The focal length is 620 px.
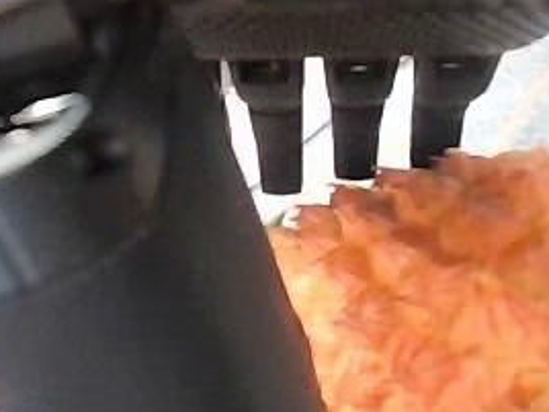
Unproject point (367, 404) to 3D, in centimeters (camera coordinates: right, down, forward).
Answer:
(1.5, 3.2, 9.7)

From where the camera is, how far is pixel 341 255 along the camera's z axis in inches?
4.22

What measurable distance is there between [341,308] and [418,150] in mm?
49

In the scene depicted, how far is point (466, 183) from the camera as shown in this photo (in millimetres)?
112

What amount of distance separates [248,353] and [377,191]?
6.3cm

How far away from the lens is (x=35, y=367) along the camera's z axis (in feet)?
0.160

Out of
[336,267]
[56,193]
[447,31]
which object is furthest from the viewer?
[336,267]

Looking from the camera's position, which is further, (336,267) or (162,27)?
(336,267)

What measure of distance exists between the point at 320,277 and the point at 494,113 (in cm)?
16.8

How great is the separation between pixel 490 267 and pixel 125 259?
75 millimetres

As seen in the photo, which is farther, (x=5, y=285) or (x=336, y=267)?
(x=336, y=267)

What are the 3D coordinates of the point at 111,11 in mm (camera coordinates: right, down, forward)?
(-13, -16, 50)

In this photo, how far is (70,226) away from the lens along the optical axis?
4.5cm

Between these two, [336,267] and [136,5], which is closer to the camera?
[136,5]

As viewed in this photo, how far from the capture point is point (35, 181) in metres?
0.042

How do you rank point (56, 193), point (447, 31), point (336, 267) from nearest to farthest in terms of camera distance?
point (56, 193)
point (447, 31)
point (336, 267)

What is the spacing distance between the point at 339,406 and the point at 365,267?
0.077 ft

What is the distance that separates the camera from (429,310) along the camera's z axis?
101mm

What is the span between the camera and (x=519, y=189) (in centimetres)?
11.0

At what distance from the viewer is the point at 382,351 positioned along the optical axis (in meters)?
0.099

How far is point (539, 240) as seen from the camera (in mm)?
107

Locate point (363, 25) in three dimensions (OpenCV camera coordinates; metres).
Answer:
(0.009, -0.019, 0.065)

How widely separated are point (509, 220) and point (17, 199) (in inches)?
3.46
